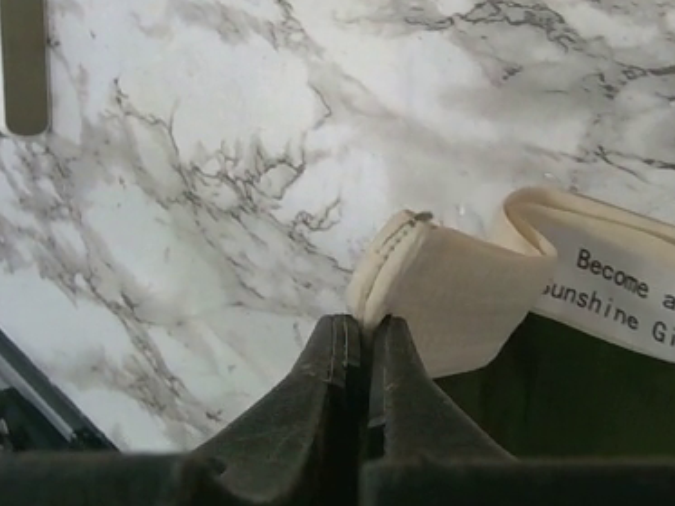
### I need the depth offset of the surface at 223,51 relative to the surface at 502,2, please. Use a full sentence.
Depth-wise, the surface at 223,51 exceeds the surface at 502,2 by 9.9 cm.

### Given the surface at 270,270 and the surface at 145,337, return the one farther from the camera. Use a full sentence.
Of the surface at 270,270 and the surface at 145,337, the one sitting further away is the surface at 145,337.

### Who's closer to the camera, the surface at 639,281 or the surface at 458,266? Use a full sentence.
Of the surface at 639,281 and the surface at 458,266, the one in front from the camera's view is the surface at 458,266.

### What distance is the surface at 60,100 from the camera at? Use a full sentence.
The range from the camera to the surface at 60,100 is 43.5 cm.

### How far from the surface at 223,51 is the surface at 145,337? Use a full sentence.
The straight-line distance between the surface at 145,337 and the surface at 223,51 is 17.2 cm.

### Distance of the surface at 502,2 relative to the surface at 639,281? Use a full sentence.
Between the surface at 639,281 and the surface at 502,2, the distance is 10.1 cm.

